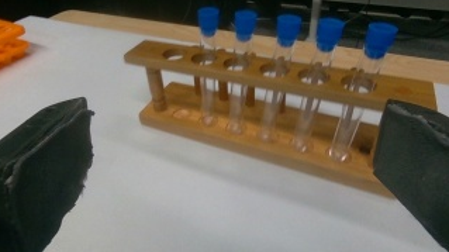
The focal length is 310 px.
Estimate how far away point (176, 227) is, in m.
0.228
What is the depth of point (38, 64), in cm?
47.4
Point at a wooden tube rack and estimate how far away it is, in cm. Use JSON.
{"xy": [171, 113], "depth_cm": 31.7}
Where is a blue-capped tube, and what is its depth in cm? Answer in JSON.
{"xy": [382, 31], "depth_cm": 18.7}
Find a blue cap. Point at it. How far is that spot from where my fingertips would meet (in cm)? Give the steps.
Where the fingertips would meet: at (224, 111), depth ≈ 11.2 cm
Blue cap: at (289, 20), depth ≈ 21.3 cm
Ahead = object depth - fingertip depth = 21.3 - 11.2 = 10.1 cm
Right of the fingertips ≈ 5.3 cm
Down from the fingertips ≈ -5.8 cm
Distance = sqrt(ahead^2 + right^2 + down^2) = sqrt(10.1^2 + 5.3^2 + (-5.8)^2) = 12.8 cm
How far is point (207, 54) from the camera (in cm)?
25.8
